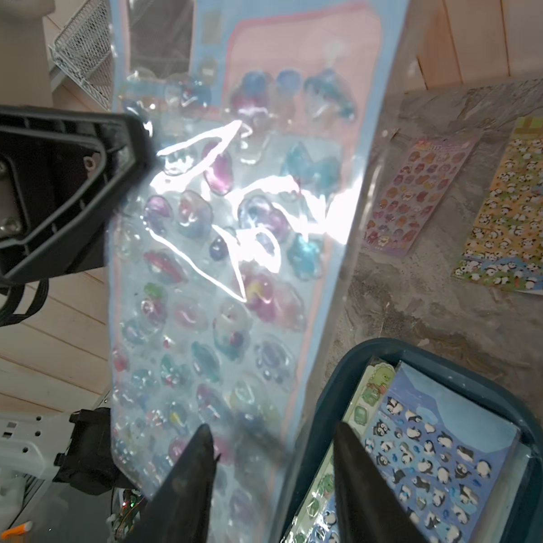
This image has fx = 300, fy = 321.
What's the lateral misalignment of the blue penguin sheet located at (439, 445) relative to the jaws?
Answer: 5.4 in right
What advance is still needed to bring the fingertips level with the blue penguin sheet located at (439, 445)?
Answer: 4.1 in
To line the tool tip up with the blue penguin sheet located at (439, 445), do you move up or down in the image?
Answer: down
